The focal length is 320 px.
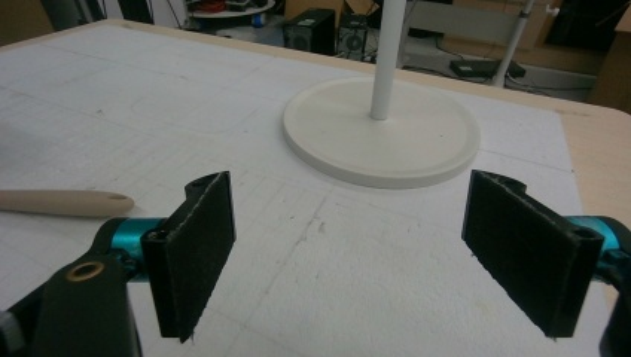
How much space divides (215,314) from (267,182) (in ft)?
0.40

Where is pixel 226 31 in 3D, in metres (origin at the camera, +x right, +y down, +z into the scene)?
(-0.746, -1.233, 2.717)

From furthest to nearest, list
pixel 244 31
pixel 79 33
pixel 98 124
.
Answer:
pixel 244 31 > pixel 79 33 > pixel 98 124

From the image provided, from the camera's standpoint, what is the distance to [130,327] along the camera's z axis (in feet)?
0.16

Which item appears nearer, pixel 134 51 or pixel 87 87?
pixel 87 87

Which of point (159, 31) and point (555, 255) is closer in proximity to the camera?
point (555, 255)

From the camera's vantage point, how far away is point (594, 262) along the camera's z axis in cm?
6.3

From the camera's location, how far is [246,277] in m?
0.21

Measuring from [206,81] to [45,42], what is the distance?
1.134ft

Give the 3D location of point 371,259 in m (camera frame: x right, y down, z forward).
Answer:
(0.039, 0.056, 0.224)

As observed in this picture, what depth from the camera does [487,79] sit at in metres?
1.98

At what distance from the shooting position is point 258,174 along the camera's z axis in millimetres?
291

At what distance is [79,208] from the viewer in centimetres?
24.1

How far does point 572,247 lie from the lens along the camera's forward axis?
0.207ft

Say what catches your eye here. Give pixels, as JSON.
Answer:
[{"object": "white hanger stand", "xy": [381, 130]}]

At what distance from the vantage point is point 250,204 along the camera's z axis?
26.2 centimetres

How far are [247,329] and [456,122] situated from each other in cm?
28.8

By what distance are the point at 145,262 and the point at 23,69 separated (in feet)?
1.90
